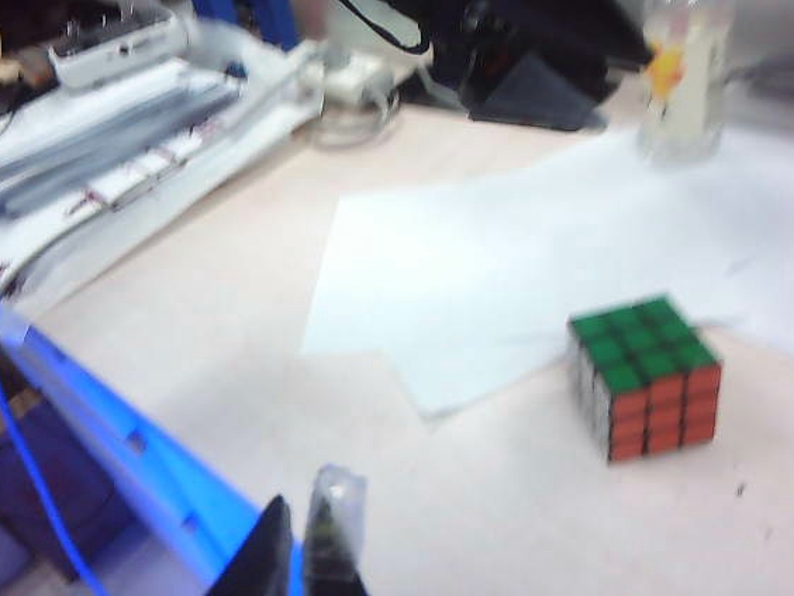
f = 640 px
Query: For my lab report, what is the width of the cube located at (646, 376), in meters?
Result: That'd be about 0.077 m.
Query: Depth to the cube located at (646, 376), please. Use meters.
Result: Close to 0.321 m.
